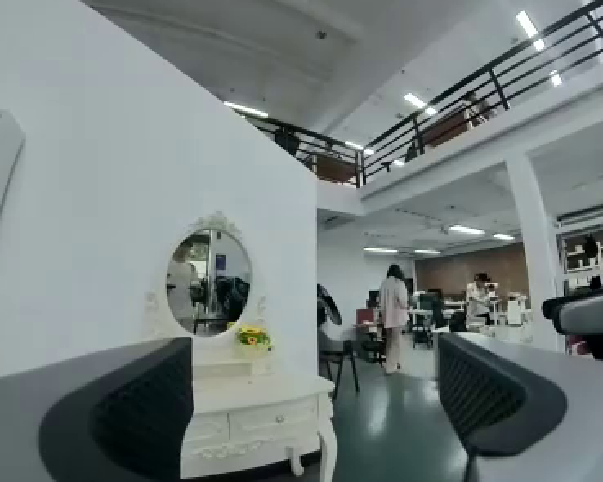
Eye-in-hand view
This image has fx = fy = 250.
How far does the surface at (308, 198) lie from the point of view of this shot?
1.70 metres
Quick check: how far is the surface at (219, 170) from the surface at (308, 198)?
0.62 metres
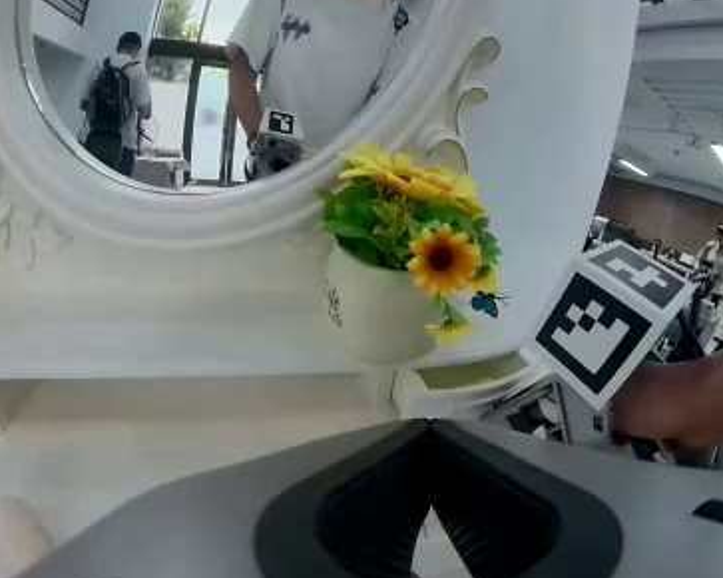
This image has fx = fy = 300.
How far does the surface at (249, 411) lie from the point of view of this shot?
0.29 metres
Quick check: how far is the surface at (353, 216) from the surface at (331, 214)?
0.02 metres
